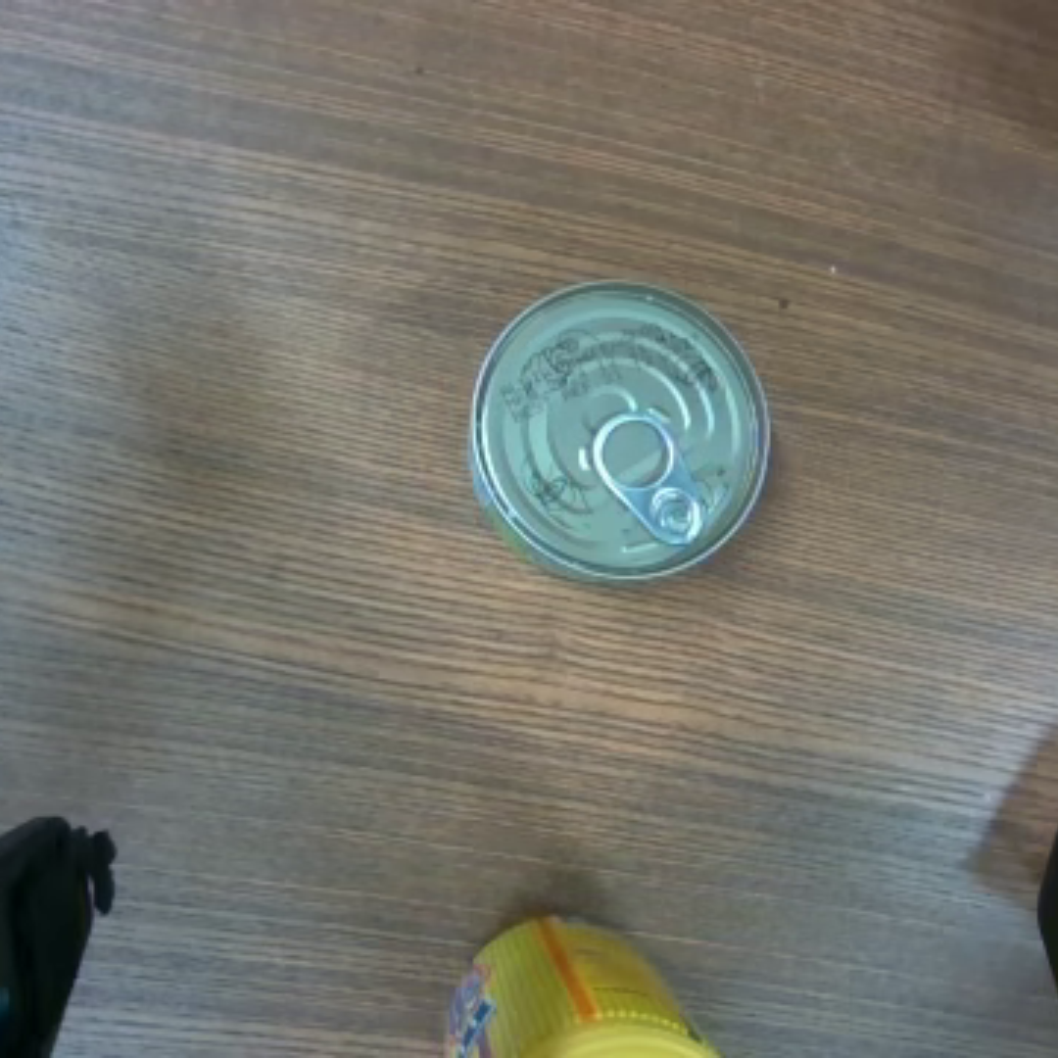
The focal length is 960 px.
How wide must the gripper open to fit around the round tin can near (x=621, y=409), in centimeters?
The round tin can near (x=621, y=409): about 7.4 centimeters.

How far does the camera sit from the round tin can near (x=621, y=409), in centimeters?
I'd say 23.9 centimeters.

